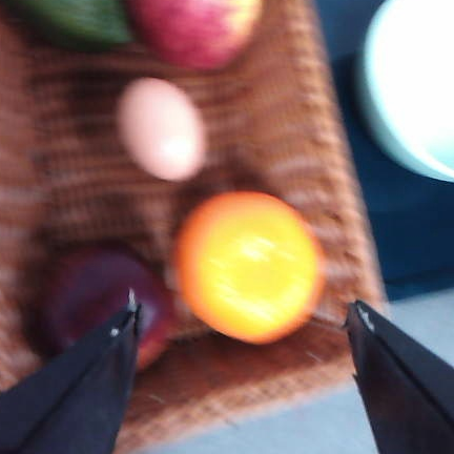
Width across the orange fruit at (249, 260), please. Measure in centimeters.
roughly 7.5cm

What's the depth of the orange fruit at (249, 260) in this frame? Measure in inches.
roughly 9.3in

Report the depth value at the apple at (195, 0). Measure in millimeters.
roughly 246mm

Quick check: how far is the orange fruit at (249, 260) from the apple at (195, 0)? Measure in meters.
roughly 0.135m

